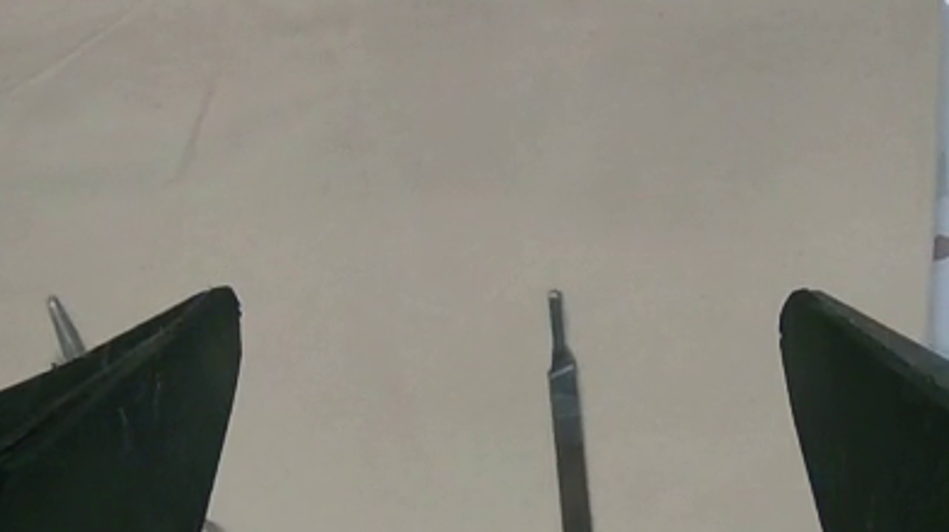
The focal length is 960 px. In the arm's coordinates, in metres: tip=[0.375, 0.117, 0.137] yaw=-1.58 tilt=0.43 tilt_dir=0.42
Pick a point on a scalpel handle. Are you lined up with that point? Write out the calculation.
Scalpel handle: at (565, 434)
Spot straight below the gripper: (599, 45)
Gap right in the image ~ -0.007 m
Gap up in the image ~ -0.146 m
Image right, in the arm's axes = (cos(yaw), sin(yaw)) = (cos(-1.58), sin(-1.58)) = (-0.009, -1.000)
Image up, in the arm's axes = (-sin(yaw), cos(yaw)) = (1.000, -0.009)
Move = gap right * image right + gap up * image up = -0.007 * (-0.009, -1.000) + (-0.146) * (1.000, -0.009) = (-0.146, 0.008) m
New position = tip + move = (0.375, 0.117) + (-0.146, 0.008) = (0.229, 0.125) m
Length of the move = sqrt((-0.146)**2 + 0.008**2) = 0.146 m
Lined up (within 0.02 m)? 0.146 >= 0.02, so no
